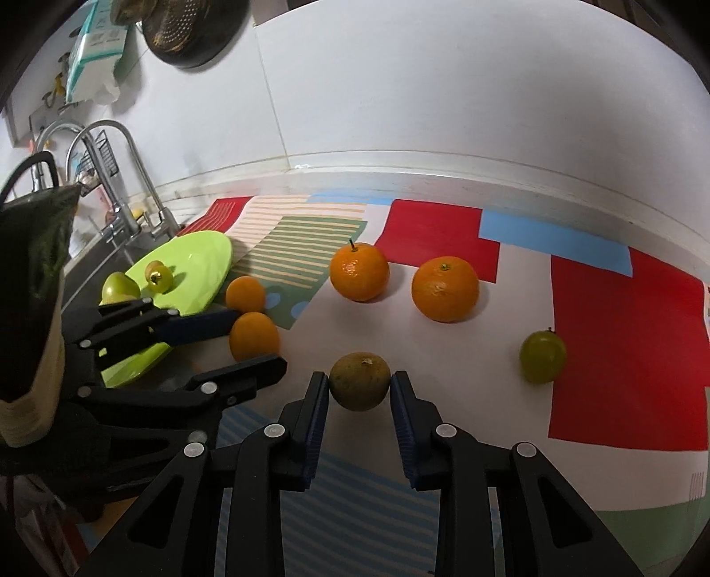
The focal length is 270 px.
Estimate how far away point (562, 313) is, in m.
0.15
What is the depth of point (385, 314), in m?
0.18
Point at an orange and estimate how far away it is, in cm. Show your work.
Position in the image: (444, 285)
Edge pixels: (411, 289), (479, 289)
Apparent span = 479 - 411 = 68 px
Physical span: about 4.1 cm
Depth = focal length * physical span / apparent span = 270 * 4.1 / 68 = 16.3 cm
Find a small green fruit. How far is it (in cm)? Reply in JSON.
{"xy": [543, 351], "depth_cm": 11.6}
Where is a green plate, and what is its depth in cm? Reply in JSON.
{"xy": [198, 259], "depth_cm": 26.0}
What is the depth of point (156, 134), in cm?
34.4
